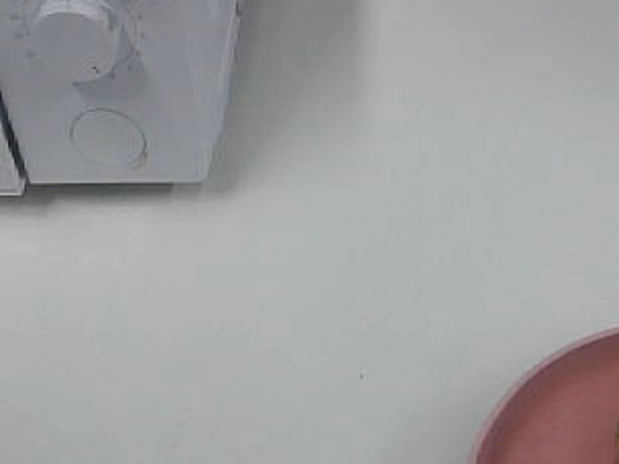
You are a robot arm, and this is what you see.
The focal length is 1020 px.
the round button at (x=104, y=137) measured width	3.6 cm
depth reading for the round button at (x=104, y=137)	50.2 cm
